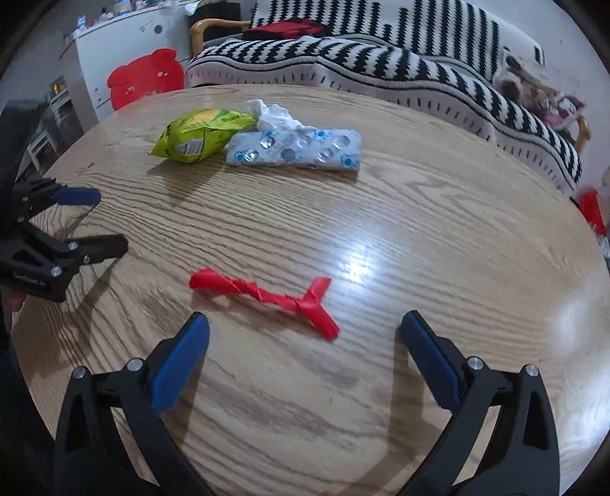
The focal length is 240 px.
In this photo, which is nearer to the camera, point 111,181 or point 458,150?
point 111,181

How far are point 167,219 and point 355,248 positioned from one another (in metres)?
0.14

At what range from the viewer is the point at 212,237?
0.495ft

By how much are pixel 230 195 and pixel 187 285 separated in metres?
0.08

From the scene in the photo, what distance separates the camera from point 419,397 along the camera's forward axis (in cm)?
9.5

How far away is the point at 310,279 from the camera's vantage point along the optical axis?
0.442 feet

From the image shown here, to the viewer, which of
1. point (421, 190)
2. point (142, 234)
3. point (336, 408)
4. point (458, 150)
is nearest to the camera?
point (336, 408)

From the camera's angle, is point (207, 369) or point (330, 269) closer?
point (207, 369)

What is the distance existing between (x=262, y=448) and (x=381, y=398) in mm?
64

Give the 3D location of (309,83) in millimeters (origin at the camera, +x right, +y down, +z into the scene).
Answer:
(12, -537, 613)

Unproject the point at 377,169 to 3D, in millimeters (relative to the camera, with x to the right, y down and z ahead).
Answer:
(64, -72, 193)

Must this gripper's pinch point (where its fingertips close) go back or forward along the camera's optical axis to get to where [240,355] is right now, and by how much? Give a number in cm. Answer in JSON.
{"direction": "back", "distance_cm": 2.0}

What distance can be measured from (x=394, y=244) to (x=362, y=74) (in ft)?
2.20

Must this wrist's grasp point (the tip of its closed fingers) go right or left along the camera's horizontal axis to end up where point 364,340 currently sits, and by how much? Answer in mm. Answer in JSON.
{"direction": "right", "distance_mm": 30}

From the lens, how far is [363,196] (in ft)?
0.57

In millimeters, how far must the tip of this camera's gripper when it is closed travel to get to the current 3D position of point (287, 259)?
36

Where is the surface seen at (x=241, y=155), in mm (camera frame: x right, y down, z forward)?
(-54, -81, 183)

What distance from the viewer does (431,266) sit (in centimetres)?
13.9

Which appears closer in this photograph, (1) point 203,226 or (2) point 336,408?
(2) point 336,408

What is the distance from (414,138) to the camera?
235mm

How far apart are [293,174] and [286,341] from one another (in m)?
0.13

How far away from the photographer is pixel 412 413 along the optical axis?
0.09m

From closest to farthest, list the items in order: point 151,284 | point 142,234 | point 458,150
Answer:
point 151,284 → point 142,234 → point 458,150

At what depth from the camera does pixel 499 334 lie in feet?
0.36

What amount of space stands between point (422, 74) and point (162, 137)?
707 millimetres

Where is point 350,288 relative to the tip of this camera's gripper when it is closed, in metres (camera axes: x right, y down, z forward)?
(0.025, -0.015, 0.002)

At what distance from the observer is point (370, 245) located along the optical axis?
0.15 meters
